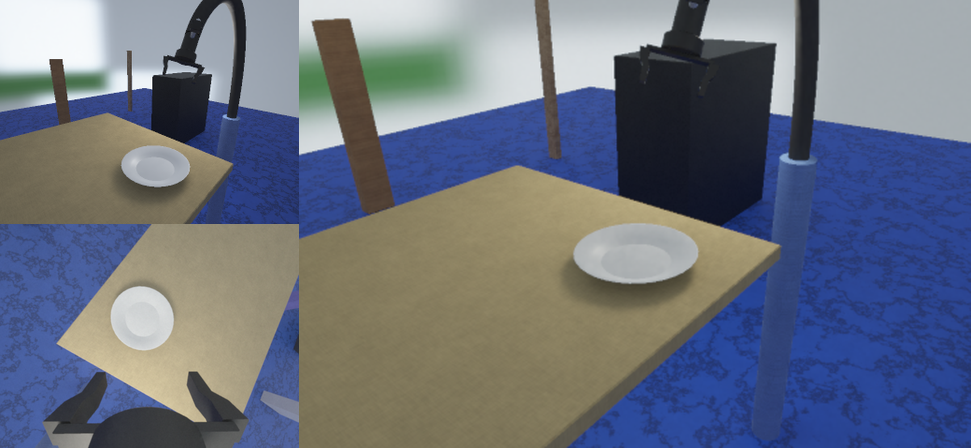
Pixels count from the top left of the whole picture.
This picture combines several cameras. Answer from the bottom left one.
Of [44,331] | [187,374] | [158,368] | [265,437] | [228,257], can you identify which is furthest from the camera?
[265,437]

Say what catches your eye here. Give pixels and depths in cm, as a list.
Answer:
- plate [142, 318]: 40.1 cm

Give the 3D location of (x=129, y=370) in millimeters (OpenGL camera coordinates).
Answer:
(-66, -111, -386)

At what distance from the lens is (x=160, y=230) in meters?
0.440

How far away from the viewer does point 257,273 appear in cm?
56.1

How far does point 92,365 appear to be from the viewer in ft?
3.864

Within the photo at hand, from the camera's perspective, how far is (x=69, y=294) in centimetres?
115.5

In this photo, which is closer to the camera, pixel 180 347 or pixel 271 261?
pixel 180 347

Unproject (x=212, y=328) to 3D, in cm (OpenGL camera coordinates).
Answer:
(25.4, 3.1, -47.9)

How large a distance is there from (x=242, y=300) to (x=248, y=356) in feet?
0.814

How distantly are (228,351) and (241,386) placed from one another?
0.158m

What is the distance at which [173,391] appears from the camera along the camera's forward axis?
1.382ft

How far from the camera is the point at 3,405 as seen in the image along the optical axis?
987mm

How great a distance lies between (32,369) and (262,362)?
1632 millimetres

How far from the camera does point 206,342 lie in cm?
46.9

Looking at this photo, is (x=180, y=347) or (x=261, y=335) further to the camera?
(x=261, y=335)

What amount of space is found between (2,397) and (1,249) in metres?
1.270

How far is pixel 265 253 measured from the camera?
0.583 m
